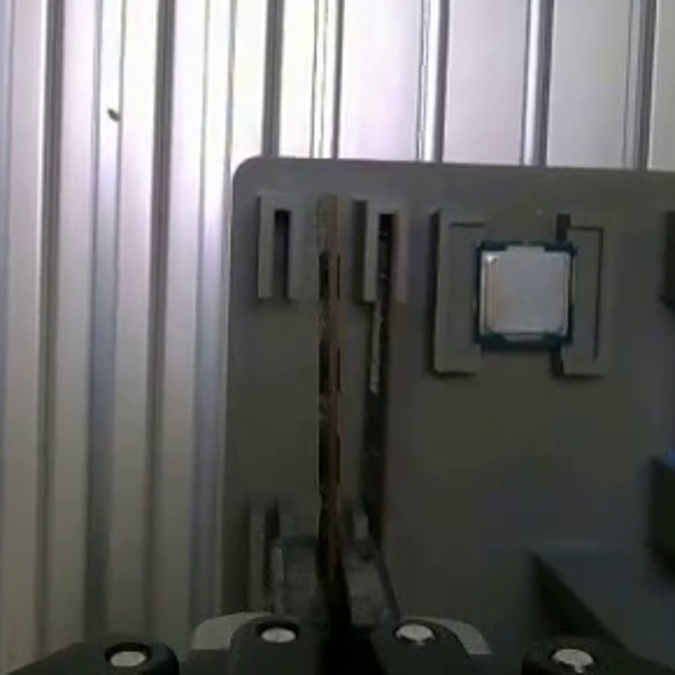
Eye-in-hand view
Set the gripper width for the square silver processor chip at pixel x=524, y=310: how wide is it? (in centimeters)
3.4 cm.
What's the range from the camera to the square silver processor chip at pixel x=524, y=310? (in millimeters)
325 mm.
